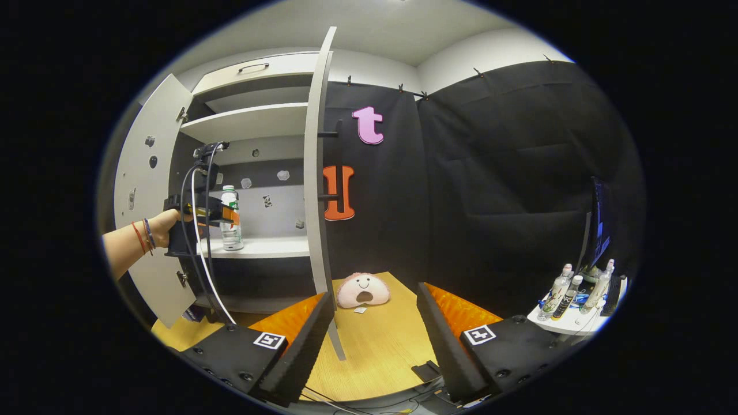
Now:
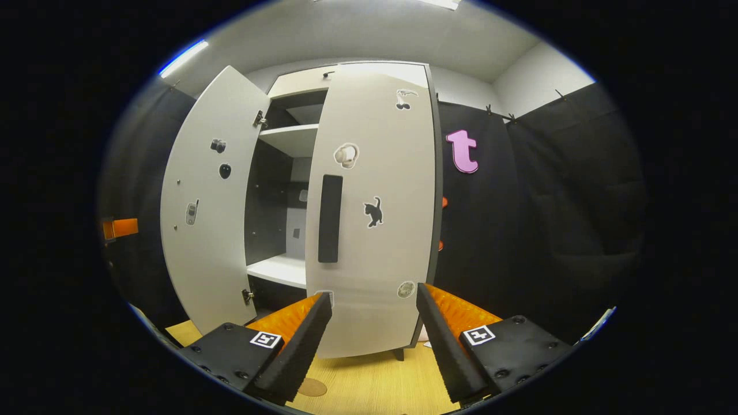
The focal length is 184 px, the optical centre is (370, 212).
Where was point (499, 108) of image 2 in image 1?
[416, 87]
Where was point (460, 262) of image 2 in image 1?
[373, 227]
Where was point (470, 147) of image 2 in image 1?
[376, 121]
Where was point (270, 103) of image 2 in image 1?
[192, 99]
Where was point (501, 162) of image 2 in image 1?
[407, 133]
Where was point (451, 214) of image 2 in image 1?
[357, 182]
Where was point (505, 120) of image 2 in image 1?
[416, 96]
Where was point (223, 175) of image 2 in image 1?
[152, 165]
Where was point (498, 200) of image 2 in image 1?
[404, 168]
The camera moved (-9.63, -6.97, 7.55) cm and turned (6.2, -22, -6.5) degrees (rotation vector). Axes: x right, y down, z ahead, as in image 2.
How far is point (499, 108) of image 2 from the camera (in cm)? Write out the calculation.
Same point in image 1: (416, 87)
Lens distortion: too large to triangulate
Estimated depth: about 117.2 cm
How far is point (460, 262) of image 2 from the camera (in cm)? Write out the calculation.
Same point in image 1: (373, 227)
Lens distortion: too large to triangulate
Estimated depth: about 84.3 cm
